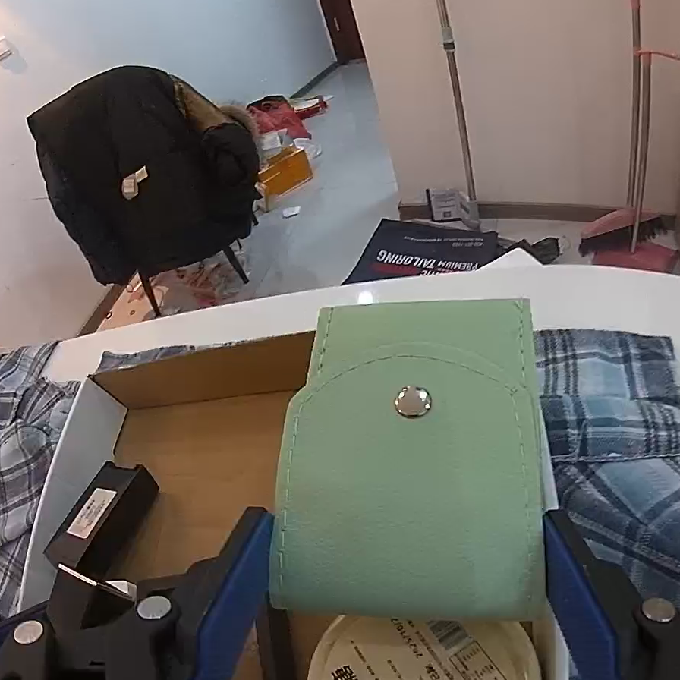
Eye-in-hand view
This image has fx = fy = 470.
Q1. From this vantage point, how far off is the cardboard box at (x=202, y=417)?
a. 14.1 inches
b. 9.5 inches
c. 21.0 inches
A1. b

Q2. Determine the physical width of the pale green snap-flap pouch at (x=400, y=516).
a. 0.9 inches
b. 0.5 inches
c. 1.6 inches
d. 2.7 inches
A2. d

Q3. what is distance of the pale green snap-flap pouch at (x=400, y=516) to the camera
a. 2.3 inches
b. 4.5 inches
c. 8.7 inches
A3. b

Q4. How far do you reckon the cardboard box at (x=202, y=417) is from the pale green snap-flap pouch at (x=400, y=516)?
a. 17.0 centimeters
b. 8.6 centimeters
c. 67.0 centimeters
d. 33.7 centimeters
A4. a

